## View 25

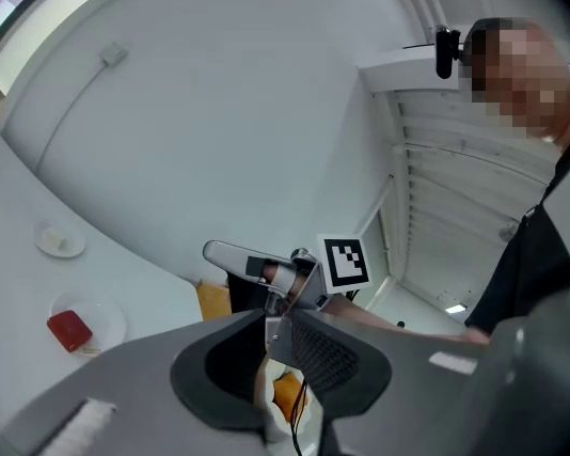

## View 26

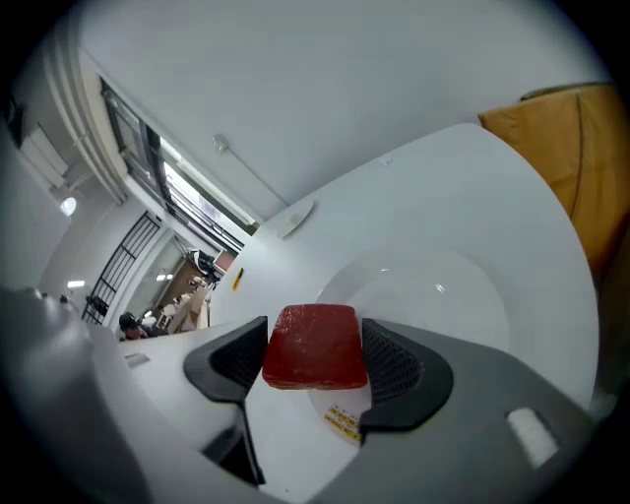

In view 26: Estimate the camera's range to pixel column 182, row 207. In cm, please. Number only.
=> 217.1
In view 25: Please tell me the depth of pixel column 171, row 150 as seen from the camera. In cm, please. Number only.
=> 49.3
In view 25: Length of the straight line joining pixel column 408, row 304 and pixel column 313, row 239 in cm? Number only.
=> 486.4
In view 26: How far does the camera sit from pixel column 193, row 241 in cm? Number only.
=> 301.2
